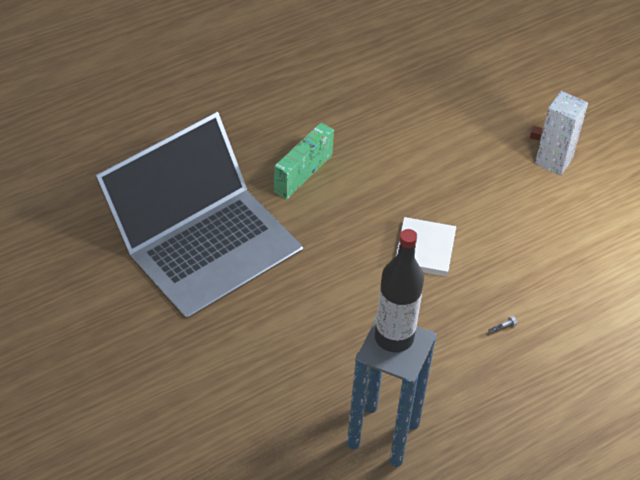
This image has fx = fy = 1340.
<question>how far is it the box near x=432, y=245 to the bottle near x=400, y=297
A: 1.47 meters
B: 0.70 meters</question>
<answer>B</answer>
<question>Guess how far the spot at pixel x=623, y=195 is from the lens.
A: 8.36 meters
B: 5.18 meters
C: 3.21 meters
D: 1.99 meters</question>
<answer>C</answer>
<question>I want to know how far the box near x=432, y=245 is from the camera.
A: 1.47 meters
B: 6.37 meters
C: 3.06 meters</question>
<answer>C</answer>
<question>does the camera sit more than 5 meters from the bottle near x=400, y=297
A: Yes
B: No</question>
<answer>B</answer>
